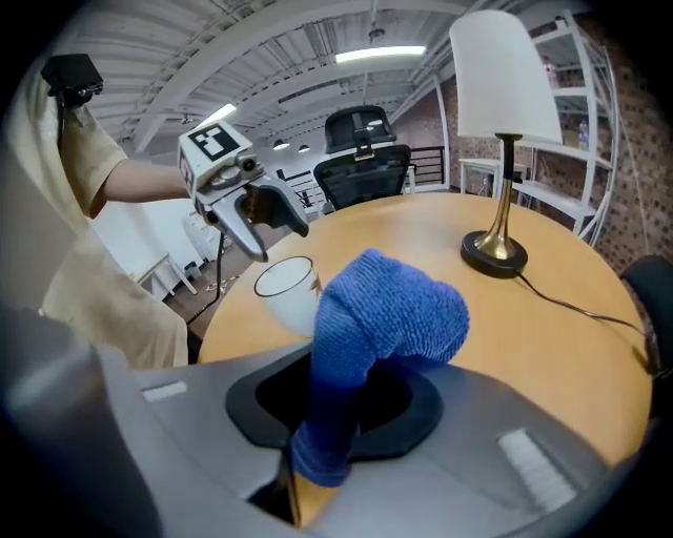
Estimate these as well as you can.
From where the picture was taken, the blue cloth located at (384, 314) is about 6.7 centimeters away.
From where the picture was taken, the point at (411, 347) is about 6.7 centimeters away.
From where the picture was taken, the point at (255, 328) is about 24.8 centimeters away.
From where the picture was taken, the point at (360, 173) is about 76.9 centimeters away.
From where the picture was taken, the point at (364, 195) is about 91.3 centimeters away.
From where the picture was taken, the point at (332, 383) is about 7.1 centimeters away.
